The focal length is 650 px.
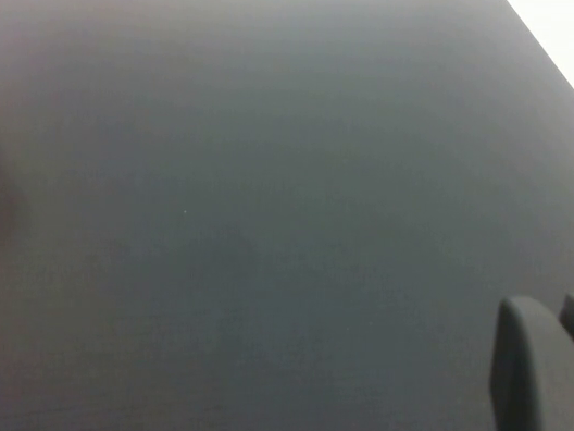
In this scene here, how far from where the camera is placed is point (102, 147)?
36.6 cm

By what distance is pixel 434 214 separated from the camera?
1.157 ft

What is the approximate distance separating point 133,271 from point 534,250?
0.203 meters

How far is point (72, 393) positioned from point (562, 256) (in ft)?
0.806

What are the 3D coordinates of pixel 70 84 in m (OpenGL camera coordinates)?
(-0.134, 0.081, -0.409)

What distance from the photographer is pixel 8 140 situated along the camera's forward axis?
0.361 metres

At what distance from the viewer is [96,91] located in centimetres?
40.6

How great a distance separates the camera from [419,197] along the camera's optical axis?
363 mm

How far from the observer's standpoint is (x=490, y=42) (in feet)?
1.703

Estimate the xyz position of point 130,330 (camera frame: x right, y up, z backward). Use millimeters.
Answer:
(-66, -48, -277)

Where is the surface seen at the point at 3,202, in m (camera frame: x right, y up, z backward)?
(-0.139, 0.006, -0.325)

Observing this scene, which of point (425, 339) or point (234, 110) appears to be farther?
point (234, 110)

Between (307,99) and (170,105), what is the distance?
3.47 inches

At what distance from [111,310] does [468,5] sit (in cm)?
42.9

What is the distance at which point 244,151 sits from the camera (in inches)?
14.84

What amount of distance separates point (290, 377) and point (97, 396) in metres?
0.076

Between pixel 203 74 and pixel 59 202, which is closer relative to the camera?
pixel 59 202

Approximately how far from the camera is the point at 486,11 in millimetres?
563

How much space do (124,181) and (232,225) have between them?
0.065 metres

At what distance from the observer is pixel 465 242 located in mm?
339

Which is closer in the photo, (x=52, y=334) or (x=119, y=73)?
(x=52, y=334)
